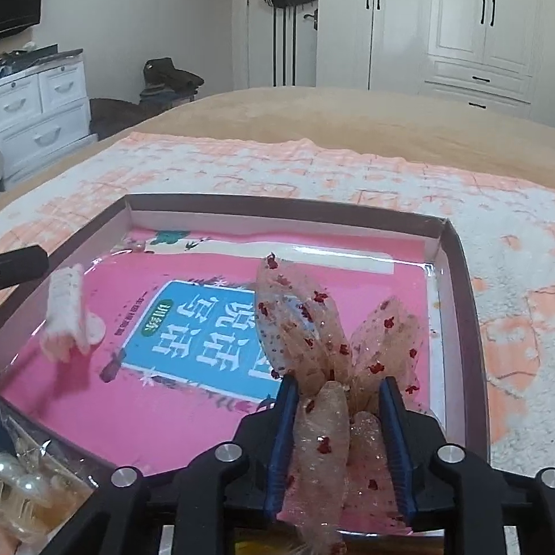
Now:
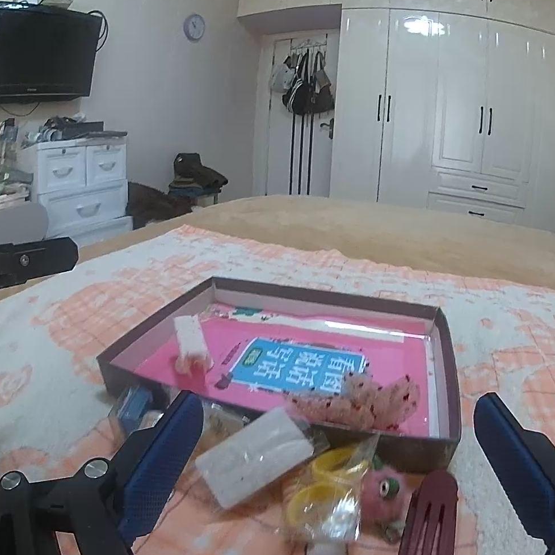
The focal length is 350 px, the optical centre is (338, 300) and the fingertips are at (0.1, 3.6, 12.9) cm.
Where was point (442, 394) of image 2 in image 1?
[454, 374]
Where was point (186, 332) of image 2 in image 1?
[58, 298]
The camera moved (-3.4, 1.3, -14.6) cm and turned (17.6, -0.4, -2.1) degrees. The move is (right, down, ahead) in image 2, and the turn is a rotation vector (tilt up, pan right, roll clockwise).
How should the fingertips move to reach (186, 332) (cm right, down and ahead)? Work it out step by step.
Match in image 1: (58, 298)
Lens distortion: too large to triangulate
Estimated depth ≈ 31.2 cm
Right of the camera ≈ -14.6 cm
Down from the camera ≈ 3.0 cm
Offset = (right, down, depth) - fingertips = (-14.6, 3.0, 31.2) - (0.1, 3.6, 12.9) = (-14.7, -0.6, 18.3) cm
Would closing now pinch that exact spot? no
